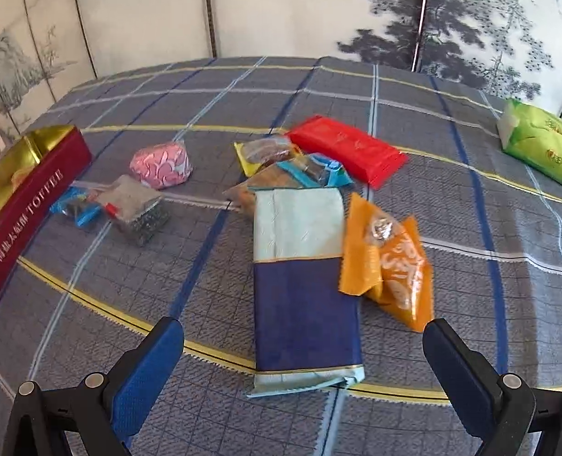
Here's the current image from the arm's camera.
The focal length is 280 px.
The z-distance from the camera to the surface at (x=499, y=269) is 16 cm.
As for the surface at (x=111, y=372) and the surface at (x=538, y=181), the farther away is the surface at (x=538, y=181).
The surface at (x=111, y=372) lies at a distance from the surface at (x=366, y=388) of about 12 cm.
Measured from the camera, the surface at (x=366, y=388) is 13 cm away.
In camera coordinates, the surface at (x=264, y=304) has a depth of 14 cm.
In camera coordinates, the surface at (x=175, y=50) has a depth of 64 cm.
